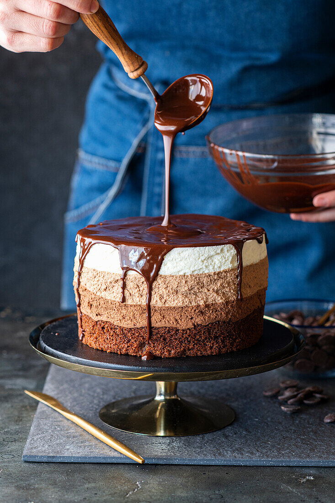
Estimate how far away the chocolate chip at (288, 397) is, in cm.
122.1
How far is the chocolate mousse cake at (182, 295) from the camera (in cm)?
113.7
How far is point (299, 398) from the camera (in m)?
1.212
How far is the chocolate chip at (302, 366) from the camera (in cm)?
126.5
